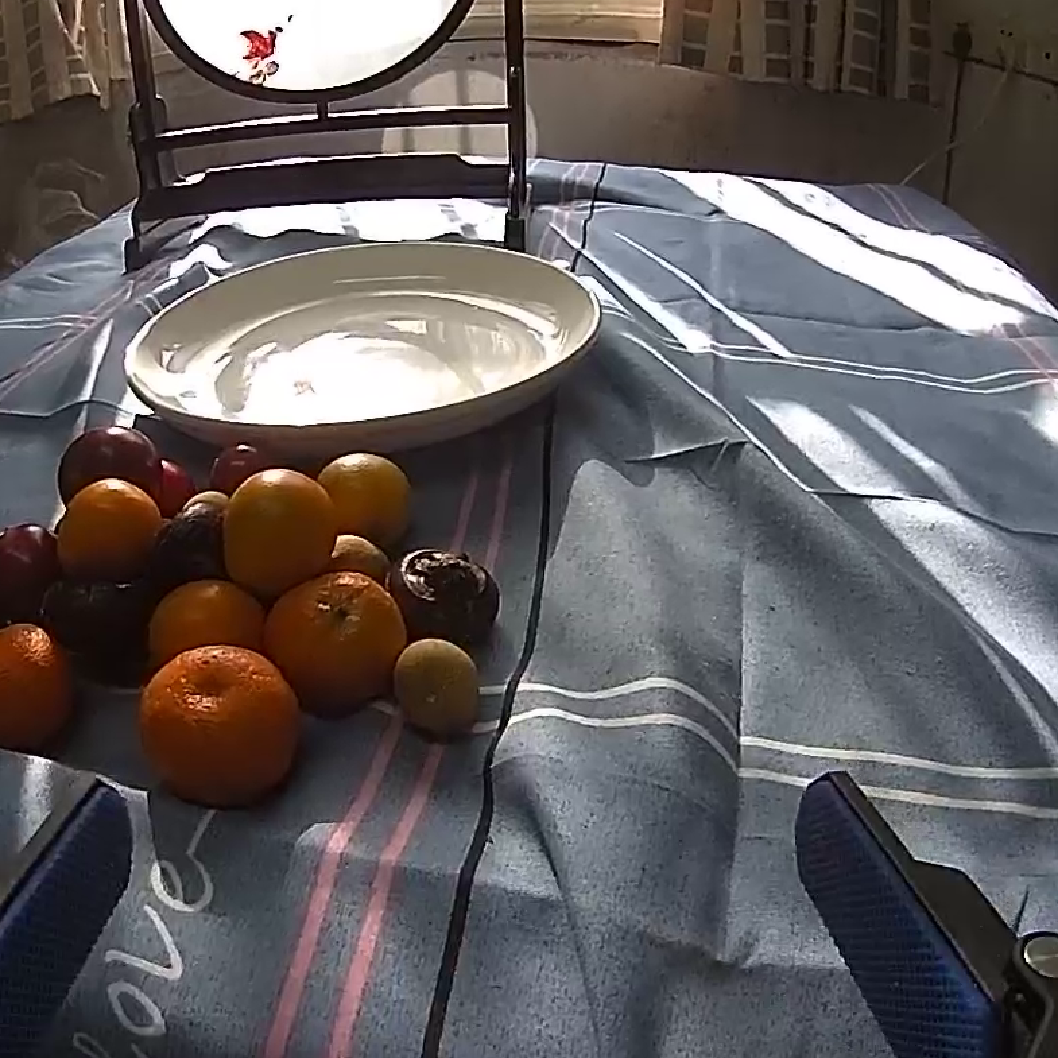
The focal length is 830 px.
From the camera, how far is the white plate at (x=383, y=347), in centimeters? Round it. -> ~47 centimeters
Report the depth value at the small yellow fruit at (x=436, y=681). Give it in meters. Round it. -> ~0.24 meters
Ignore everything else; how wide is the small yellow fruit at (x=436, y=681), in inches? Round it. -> ~1 inch
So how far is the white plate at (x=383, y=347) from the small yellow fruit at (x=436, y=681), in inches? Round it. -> ~11 inches
